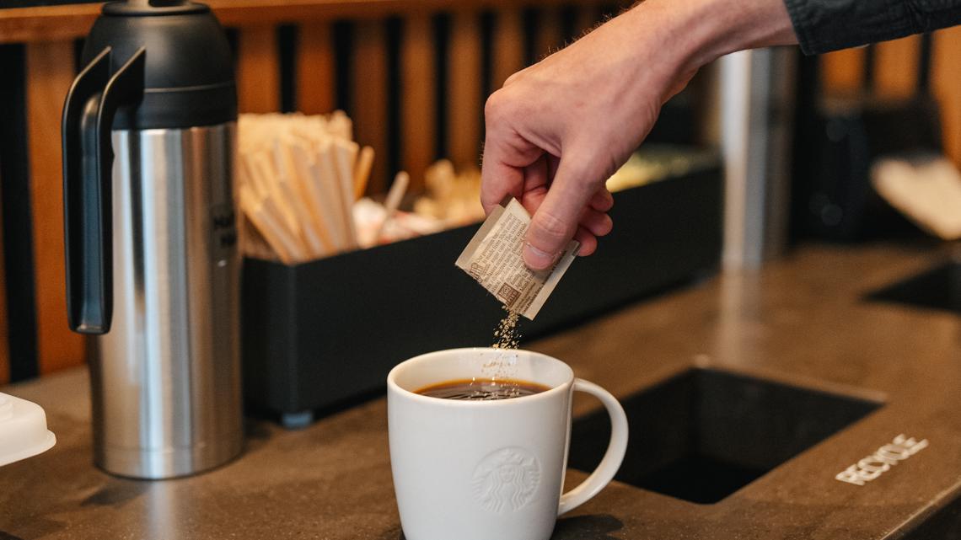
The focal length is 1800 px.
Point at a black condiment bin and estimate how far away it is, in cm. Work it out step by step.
Location: (446, 306)
Edge pixels: (246, 355), (719, 221)
Apparent span = √((719 − 246)² + (355 − 221)²) = 492 px
Actual span ≈ 33.4 cm
Depth = focal length × actual span / apparent span = 1800 × 33.4 / 492 = 122.2 cm
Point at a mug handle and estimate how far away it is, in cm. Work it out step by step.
Location: (609, 456)
Edge pixels: (582, 504), (613, 396)
Apparent span = √((613 − 582)² + (504 − 396)²) = 112 px
Actual span ≈ 6.4 cm
Depth = focal length × actual span / apparent span = 1800 × 6.4 / 112 = 102.9 cm
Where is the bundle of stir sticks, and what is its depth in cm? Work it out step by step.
Location: (300, 184)
Edge pixels: (296, 262), (302, 114)
Apparent span = √((302 − 296)² + (262 − 114)²) = 148 px
Actual span ≈ 9.9 cm
Depth = focal length × actual span / apparent span = 1800 × 9.9 / 148 = 120.4 cm
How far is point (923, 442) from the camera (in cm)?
116.2
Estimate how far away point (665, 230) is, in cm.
147.9
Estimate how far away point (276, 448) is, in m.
1.153
